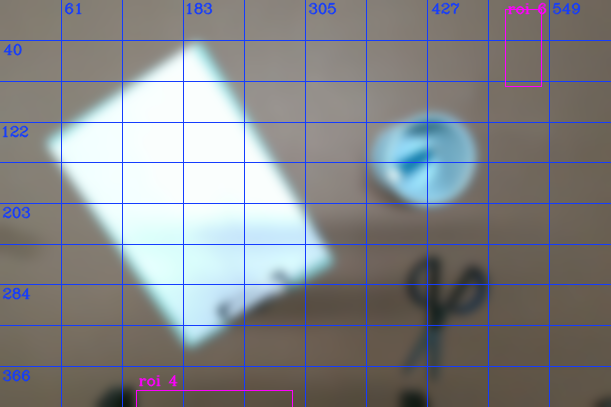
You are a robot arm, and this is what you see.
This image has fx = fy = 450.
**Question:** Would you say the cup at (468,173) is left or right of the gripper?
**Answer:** right

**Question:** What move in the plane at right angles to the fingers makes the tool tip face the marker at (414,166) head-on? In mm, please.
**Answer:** right 146; up 100

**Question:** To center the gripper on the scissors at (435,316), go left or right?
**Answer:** right

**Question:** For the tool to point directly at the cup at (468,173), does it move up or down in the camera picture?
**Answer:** up

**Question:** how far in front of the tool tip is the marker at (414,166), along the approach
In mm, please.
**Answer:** 369

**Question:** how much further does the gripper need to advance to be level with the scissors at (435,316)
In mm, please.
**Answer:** 399

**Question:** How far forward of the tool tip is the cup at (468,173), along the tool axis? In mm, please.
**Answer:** 301

